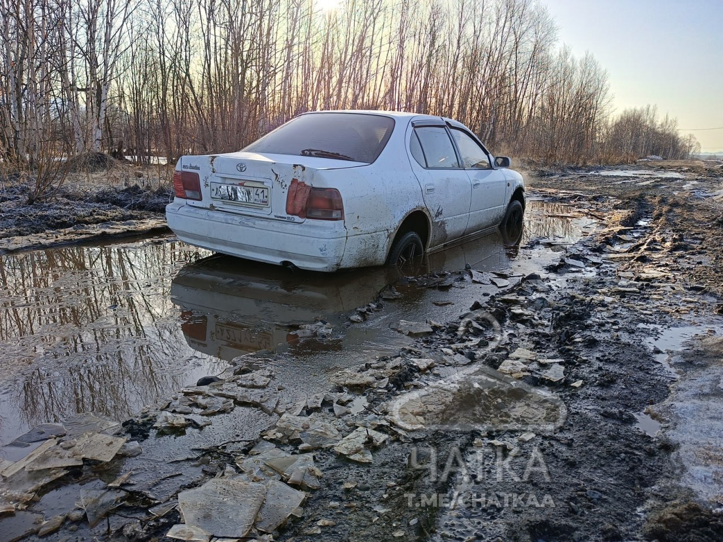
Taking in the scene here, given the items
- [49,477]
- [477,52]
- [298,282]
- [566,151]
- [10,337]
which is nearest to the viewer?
[49,477]

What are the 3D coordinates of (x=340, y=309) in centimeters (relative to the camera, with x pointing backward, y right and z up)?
(-406, -16, -30)

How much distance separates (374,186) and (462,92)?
52.5ft

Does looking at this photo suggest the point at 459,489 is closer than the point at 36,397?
Yes

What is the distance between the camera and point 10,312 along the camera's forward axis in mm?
3752

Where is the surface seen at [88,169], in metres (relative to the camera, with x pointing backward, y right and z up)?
(-11.55, -5.97, 2.22)

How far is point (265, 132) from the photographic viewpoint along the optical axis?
10.7 meters

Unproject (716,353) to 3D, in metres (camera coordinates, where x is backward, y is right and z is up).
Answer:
(-3.29, 2.21, -0.52)

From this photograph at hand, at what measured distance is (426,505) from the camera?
1.90 m

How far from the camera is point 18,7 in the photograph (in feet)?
27.6

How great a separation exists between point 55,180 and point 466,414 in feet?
30.1

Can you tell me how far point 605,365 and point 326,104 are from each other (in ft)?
39.0

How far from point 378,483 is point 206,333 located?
188cm

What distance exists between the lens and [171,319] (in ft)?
12.2

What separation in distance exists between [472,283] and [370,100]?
11.1 metres

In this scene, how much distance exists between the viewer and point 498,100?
2058 centimetres

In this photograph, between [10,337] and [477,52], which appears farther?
[477,52]

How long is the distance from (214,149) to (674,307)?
8.14 meters

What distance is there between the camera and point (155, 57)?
12.9m

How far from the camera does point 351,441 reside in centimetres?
231

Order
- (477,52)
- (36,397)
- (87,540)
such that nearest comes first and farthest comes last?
(87,540), (36,397), (477,52)

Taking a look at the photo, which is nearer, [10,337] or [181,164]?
[10,337]

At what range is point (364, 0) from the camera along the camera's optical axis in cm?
1499
